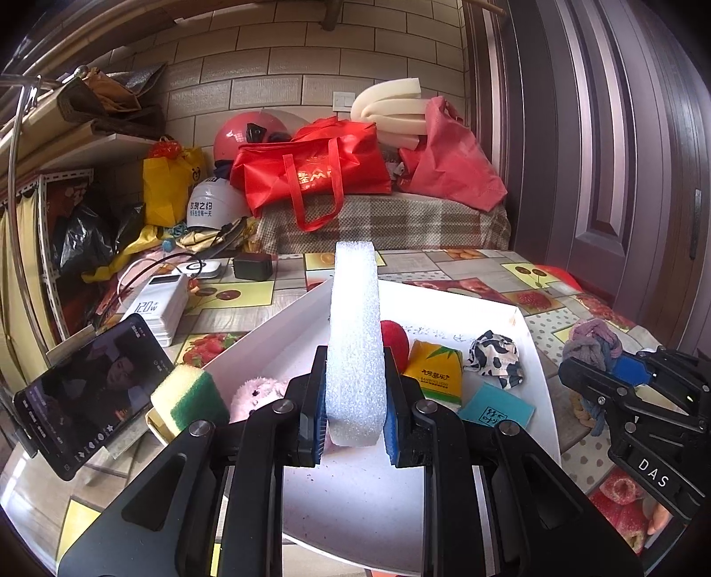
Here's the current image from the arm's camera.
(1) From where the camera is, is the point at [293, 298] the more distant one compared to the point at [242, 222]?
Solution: Nope
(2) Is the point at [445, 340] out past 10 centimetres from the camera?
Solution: Yep
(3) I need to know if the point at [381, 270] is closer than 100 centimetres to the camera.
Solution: Yep
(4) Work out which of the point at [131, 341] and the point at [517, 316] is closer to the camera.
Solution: The point at [131, 341]
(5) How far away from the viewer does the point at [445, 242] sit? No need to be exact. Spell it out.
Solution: Seventy-two centimetres
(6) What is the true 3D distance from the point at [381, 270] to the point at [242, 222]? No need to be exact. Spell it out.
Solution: Forty-seven centimetres
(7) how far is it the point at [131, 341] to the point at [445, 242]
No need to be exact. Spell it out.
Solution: Seventy-three centimetres
